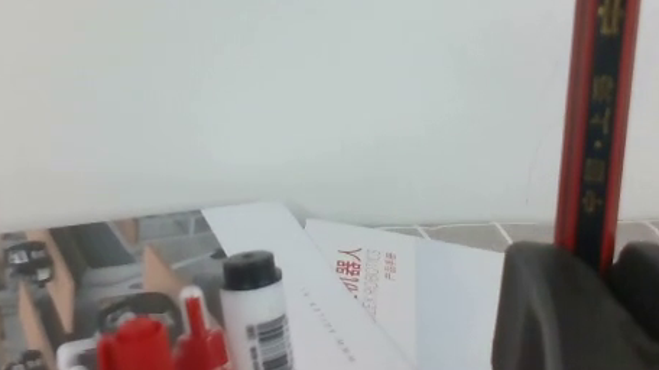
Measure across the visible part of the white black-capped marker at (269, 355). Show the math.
Real span ≈ 1.5 cm
Edges: (231, 362), (292, 352)
Apparent span = √((292 - 231)² + (362 - 352)²) = 62 px
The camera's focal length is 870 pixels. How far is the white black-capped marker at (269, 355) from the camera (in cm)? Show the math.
Depth = focal length × real span / apparent span = 870 × 1.5 / 62 = 21.0 cm
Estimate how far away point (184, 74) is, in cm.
44.0
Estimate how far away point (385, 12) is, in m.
0.440
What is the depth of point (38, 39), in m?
0.420
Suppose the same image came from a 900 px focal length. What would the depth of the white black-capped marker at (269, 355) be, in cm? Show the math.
Depth = focal length × real span / apparent span = 900 × 1.5 / 62 = 21.8 cm
